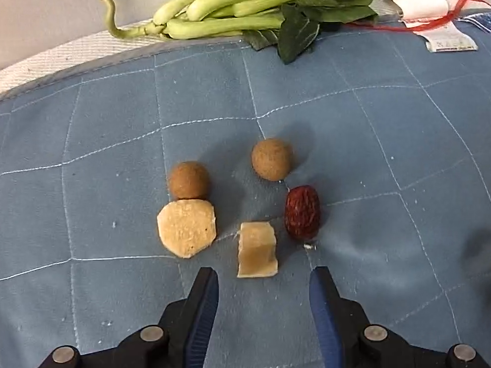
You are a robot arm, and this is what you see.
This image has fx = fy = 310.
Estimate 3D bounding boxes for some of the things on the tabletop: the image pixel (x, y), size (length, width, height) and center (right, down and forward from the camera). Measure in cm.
1. brown round ball: [190, 180], [2.0, 1.8, 2.1], [-2.8, 0.1, 15.7] cm
2. brown round ball: [272, 158], [2.1, 1.9, 1.7], [1.4, -1.1, 16.2] cm

